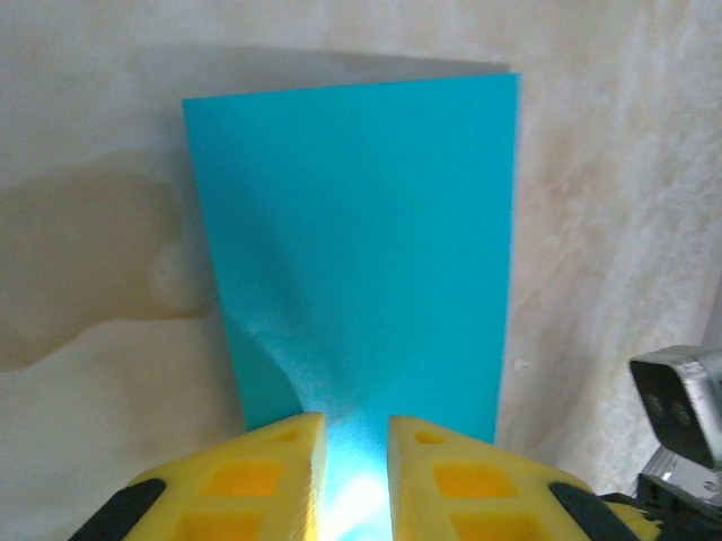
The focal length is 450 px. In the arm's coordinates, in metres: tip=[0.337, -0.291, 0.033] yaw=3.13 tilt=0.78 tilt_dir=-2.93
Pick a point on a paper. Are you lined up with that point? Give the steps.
Paper: at (357, 236)
Where the gripper would land if it went straight down: (324, 414)
Gap right in the image ≈ 0.008 m
Gap up in the image ≈ 0.041 m
Image right, in the arm's axes = (cos(yaw), sin(yaw)) = (cos(3.13), sin(3.13)) = (-1.000, 0.012)
Image up, in the arm's axes = (-sin(yaw), cos(yaw)) = (-0.012, -1.000)
Move = gap right * image right + gap up * image up = 0.008 * (-1.000, 0.012) + 0.041 * (-0.012, -1.000) = (-0.008, -0.041) m
Goal = tip + move = (0.337, -0.291) + (-0.008, -0.041) = (0.329, -0.332) m
Length of the move = sqrt((-0.008)^2 + (-0.041)^2) = 0.042 m
Lined up (within 0.02 m)? 0.042 >= 0.02, so no
